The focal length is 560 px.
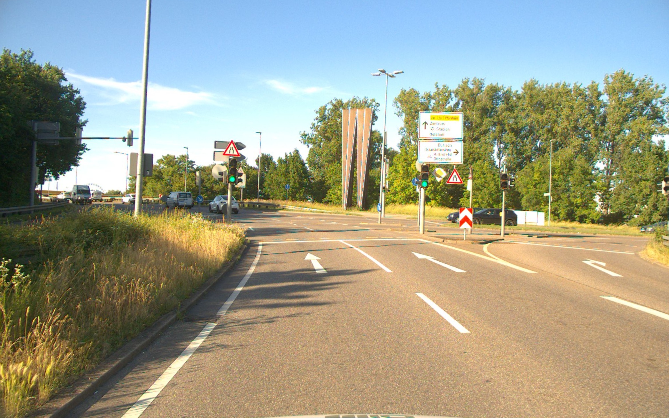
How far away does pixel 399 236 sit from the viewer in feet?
82.3

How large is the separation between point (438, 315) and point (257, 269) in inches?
260

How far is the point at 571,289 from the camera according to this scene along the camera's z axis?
10590 millimetres

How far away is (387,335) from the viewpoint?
265 inches

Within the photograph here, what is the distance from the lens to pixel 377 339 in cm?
646

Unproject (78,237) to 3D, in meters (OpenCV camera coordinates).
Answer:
(-4.28, 0.50, 9.20)

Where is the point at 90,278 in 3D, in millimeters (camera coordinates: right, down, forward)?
(-3348, 932, 7537)

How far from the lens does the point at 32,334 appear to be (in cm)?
532

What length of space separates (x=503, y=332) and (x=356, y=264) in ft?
25.0

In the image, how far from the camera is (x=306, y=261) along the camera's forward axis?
50.1 feet

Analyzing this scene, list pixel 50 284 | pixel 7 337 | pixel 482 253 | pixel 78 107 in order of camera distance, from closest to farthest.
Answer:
pixel 7 337 → pixel 50 284 → pixel 482 253 → pixel 78 107

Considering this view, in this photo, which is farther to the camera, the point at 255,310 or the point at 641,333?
the point at 255,310

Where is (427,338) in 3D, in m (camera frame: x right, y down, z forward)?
(1.02, 1.49, 6.58)

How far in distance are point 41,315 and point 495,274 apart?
9640mm

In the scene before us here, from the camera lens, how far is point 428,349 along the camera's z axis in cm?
606

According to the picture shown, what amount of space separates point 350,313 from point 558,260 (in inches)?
411

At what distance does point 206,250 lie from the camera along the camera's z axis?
1251cm

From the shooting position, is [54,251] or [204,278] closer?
[54,251]

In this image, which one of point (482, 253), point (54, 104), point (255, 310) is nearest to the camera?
point (255, 310)

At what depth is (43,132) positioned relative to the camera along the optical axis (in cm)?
4132

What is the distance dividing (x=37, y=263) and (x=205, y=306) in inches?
99.4

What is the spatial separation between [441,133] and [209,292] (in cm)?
2028

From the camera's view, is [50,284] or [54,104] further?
[54,104]
